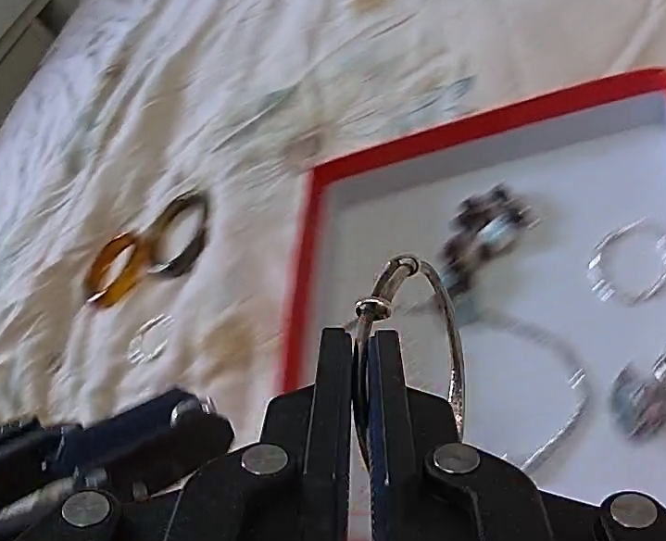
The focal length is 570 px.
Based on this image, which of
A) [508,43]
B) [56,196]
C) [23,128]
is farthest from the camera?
[23,128]

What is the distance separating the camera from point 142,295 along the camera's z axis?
447 mm

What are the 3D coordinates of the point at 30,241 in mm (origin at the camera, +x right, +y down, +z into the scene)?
(-359, -25, 611)

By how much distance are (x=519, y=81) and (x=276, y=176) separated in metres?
0.187

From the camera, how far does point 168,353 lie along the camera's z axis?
0.388 m

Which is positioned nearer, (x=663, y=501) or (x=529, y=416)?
(x=663, y=501)

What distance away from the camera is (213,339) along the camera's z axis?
14.42 inches

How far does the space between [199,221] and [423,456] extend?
385 mm

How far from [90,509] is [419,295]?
23.7 centimetres

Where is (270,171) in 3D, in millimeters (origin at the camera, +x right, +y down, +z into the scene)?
(-47, -73, 422)

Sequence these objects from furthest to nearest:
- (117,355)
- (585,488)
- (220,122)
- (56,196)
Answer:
(56,196) → (220,122) → (117,355) → (585,488)

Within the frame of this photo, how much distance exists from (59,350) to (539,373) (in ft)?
1.358

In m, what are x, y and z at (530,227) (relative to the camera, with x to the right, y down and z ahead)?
(0.100, -0.020, 0.277)

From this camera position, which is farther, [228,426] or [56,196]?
[56,196]

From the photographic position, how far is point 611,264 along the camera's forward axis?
0.244m

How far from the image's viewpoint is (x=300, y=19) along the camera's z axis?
1.812ft

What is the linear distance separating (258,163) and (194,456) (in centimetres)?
30.0

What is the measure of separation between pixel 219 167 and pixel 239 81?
0.442 ft

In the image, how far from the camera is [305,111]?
17.42 inches

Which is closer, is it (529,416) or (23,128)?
(529,416)

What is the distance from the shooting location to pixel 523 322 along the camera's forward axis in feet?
0.842

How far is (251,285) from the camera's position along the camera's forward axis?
369mm

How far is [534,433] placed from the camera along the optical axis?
229 millimetres
